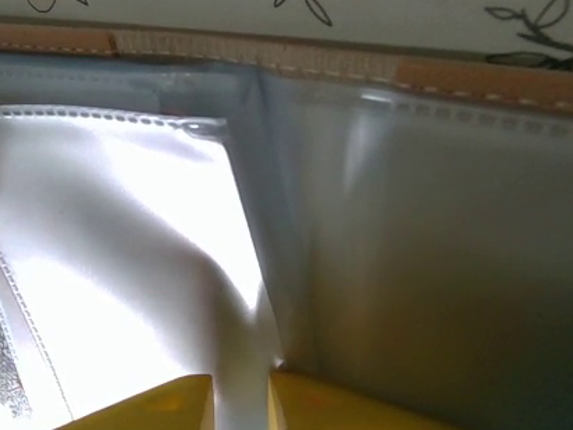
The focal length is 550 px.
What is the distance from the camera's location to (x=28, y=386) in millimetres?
164

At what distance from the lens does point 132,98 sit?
0.243ft

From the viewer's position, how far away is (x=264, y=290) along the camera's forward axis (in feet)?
0.264

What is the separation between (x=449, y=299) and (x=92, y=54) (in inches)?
2.47

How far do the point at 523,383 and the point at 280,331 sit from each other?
0.109ft

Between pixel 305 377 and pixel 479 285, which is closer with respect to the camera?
pixel 479 285

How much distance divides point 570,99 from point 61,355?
11.7 cm

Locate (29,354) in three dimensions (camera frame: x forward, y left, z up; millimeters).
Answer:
(147, 72, -39)

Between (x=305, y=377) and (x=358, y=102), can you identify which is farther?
(x=305, y=377)

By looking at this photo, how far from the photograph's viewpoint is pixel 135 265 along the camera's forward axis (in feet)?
0.300

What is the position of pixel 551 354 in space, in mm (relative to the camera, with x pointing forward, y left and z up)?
(65, -30, -16)

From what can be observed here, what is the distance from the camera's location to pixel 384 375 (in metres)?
0.080

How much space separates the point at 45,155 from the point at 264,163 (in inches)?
1.63

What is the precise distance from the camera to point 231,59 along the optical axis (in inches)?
2.80

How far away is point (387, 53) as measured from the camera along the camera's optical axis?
6.3cm

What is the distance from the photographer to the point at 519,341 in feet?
0.217

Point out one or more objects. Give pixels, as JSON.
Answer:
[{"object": "clear leaf", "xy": [138, 234]}]
